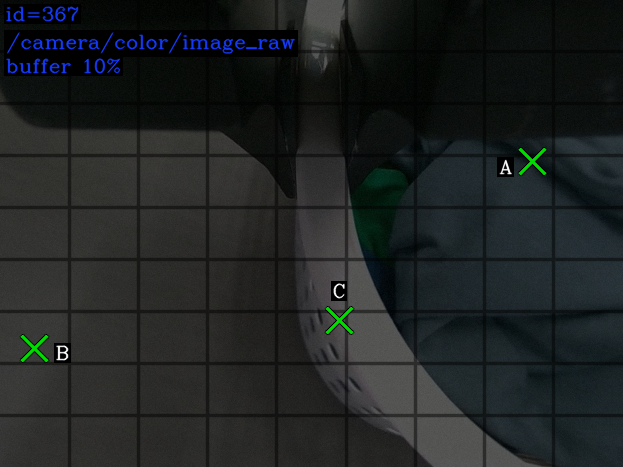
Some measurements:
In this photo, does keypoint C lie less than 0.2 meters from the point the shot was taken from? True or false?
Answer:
True
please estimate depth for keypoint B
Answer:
Roughly 0.125 meters
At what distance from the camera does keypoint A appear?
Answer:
Roughly 0.134 meters
